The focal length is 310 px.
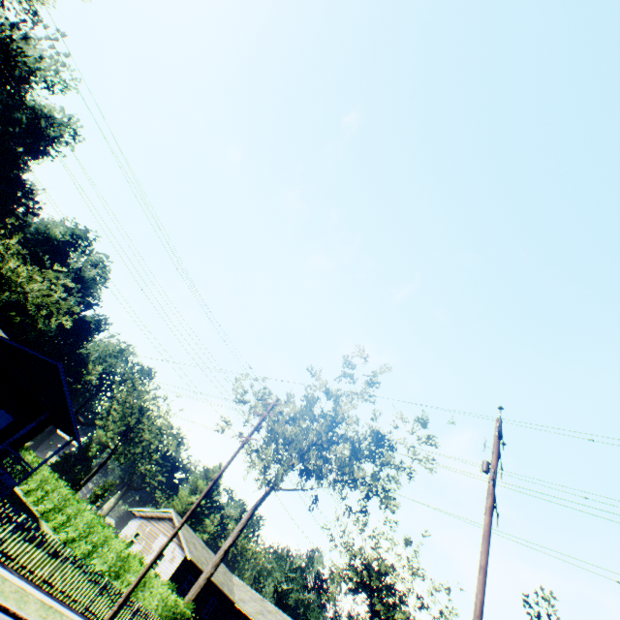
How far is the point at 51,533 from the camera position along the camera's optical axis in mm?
22844

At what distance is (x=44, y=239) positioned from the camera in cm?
6794

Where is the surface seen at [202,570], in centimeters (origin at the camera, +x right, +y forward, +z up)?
(-1055, 3055, -2563)

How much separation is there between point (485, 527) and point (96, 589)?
15946mm

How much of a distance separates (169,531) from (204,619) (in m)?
9.45

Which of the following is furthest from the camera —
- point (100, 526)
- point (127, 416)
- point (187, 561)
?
point (127, 416)

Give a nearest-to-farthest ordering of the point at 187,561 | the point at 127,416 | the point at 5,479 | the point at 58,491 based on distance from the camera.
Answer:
the point at 5,479 < the point at 58,491 < the point at 187,561 < the point at 127,416

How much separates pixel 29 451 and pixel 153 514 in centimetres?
1530

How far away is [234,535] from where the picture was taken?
71.2ft

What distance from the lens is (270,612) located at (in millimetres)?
34906

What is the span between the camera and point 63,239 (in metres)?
72.2

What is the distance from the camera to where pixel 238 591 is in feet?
121

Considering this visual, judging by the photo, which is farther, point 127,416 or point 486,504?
point 127,416

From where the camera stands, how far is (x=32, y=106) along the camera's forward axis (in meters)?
51.4

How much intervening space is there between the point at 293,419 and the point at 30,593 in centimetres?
1958

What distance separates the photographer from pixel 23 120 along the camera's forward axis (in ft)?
157

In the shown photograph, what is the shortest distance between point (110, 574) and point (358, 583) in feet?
121

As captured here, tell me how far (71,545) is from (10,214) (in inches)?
2119

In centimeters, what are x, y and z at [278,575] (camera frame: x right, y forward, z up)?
(-719, 7075, -6069)

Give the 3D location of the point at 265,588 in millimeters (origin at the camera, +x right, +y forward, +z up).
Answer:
(-10362, 72875, -65474)

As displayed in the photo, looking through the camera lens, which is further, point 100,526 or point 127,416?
point 127,416

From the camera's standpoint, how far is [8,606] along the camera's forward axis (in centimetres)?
851

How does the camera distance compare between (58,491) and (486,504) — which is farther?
(58,491)
